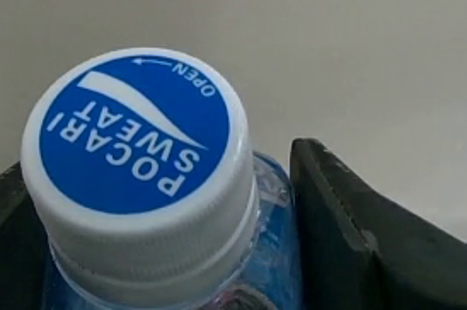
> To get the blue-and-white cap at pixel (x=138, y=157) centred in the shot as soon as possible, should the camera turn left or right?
left
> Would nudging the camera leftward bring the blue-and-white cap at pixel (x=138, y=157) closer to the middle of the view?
yes
